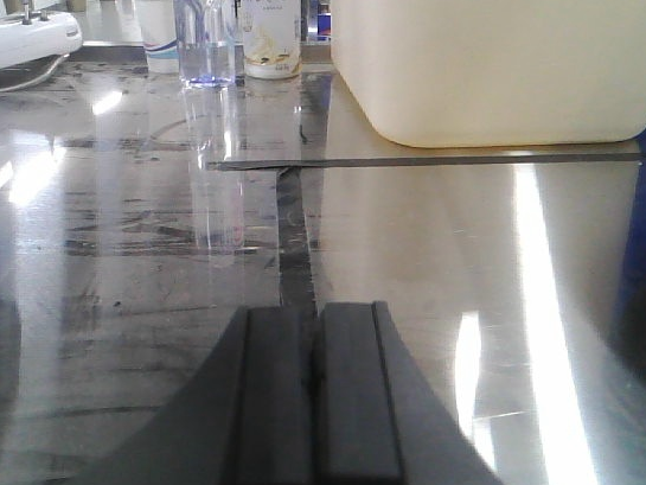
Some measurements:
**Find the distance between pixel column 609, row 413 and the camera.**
0.215 m

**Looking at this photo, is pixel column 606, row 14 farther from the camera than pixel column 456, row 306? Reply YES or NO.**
YES

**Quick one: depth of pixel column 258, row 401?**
0.090 m

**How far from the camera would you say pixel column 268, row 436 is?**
0.083 m

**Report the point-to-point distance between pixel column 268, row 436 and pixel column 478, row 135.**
0.381 m

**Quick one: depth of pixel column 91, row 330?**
0.247 m

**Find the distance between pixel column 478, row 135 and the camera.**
0.429 m

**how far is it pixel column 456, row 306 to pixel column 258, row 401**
0.191 m

